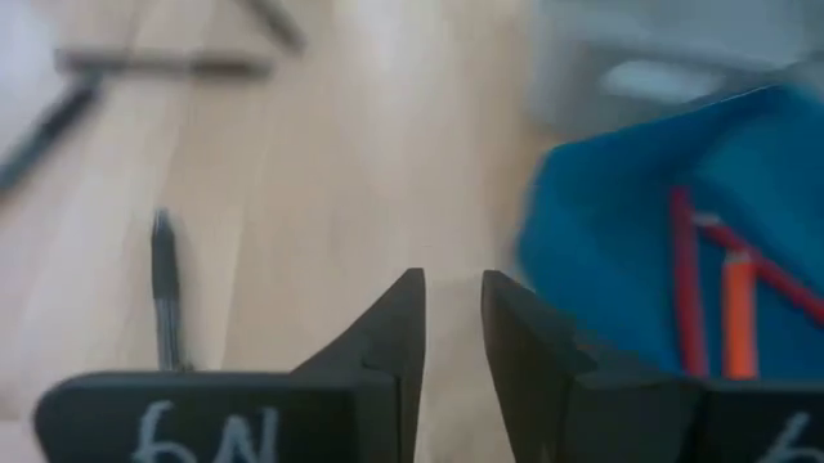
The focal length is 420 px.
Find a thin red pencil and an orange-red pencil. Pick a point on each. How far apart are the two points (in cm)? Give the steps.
Thin red pencil: at (685, 243), depth ≈ 25.4 cm
Orange-red pencil: at (739, 268), depth ≈ 24.7 cm
Gap in the image plane ≈ 3.1 cm
Depth gap = 25.4 - 24.7 = 0.7 cm
Straight-line distance = sqrt(gap in the image plane^2 + depth gap^2) = sqrt(3.1^2 + 0.7^2) = 3.2 cm
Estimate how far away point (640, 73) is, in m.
0.235
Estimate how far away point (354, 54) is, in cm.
31.9
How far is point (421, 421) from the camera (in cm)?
18.9
